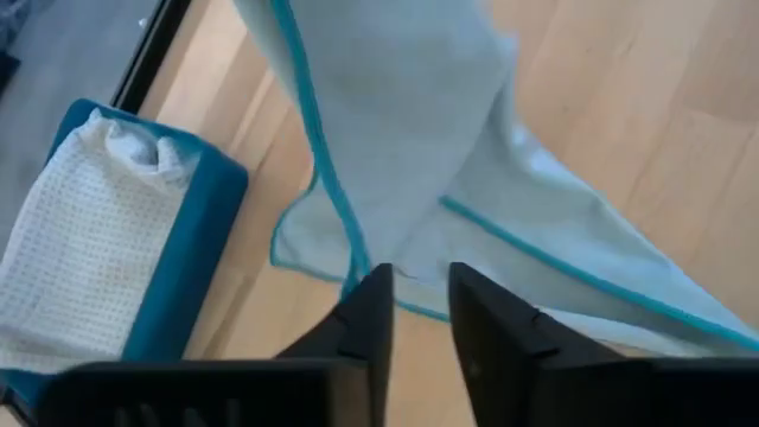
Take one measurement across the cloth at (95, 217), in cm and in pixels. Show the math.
Physical span ≈ 22.6 cm
Opposite edges: (35, 370), (133, 124)
Span in the image = √((133 - 35)² + (370 - 124)²) = 265 px
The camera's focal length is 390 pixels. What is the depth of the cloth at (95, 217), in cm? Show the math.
Depth = focal length × physical span / span in the image = 390 × 22.6 / 265 = 33.3 cm
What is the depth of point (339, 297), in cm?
30.4
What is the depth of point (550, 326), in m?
0.067
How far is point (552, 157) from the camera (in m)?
0.268
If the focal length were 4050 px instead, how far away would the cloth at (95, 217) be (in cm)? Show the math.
Depth = focal length × physical span / span in the image = 4050 × 22.6 / 265 = 345.4 cm
